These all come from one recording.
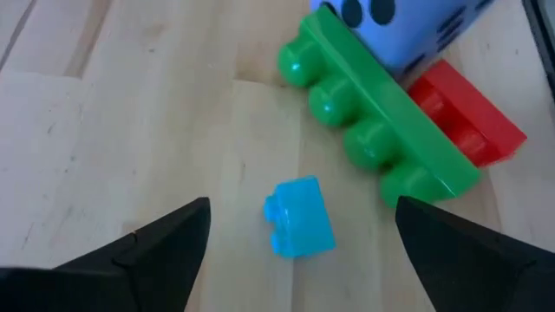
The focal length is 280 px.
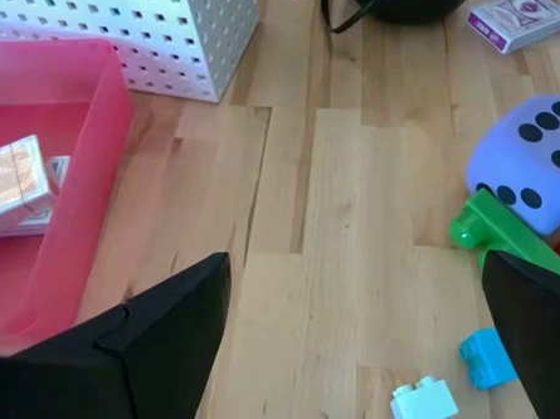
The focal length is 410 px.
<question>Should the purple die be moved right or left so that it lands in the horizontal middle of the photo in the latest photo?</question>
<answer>left</answer>
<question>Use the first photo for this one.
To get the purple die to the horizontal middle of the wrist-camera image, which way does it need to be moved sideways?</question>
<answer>left</answer>
